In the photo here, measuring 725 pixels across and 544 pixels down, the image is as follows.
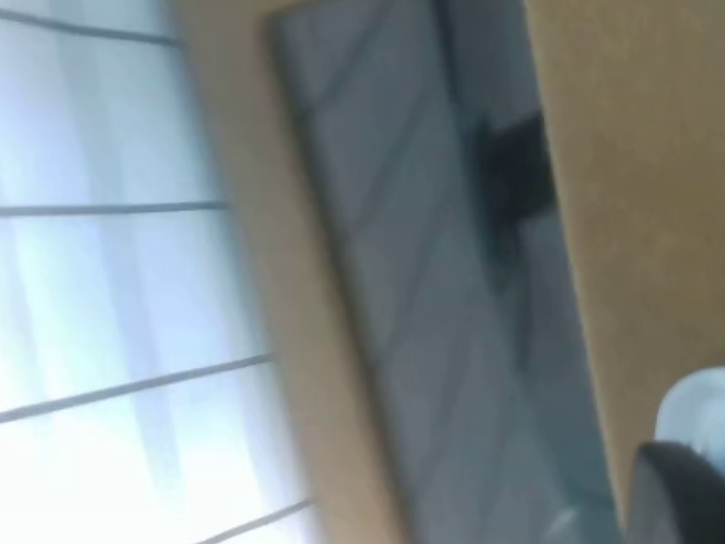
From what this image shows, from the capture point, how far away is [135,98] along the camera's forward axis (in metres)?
0.295

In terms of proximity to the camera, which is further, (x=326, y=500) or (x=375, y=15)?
(x=326, y=500)

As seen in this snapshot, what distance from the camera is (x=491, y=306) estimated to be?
0.872 feet

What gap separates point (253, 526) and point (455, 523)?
6.4cm

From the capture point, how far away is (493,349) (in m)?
0.268

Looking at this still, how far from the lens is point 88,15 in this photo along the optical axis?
0.286 meters

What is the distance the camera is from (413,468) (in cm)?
29.1

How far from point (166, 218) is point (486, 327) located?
10.1cm

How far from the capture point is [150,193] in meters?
0.293

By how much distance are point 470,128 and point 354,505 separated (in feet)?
0.397

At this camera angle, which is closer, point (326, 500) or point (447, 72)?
point (447, 72)

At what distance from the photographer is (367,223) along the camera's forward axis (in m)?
0.280

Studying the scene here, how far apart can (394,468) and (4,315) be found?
0.119 meters

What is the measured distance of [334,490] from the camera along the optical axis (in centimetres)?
30.6

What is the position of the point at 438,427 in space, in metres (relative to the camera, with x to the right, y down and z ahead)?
(0.022, 0.044, 0.283)

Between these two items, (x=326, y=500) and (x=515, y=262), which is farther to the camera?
(x=326, y=500)

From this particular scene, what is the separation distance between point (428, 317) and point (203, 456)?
0.079m

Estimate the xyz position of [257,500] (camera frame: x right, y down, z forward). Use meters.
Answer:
(-0.033, 0.071, 0.309)

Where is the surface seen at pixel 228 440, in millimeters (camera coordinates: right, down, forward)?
(-41, 52, 303)

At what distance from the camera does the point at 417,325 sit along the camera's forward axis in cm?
27.9

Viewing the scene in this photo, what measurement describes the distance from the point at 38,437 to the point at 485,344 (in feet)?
0.387
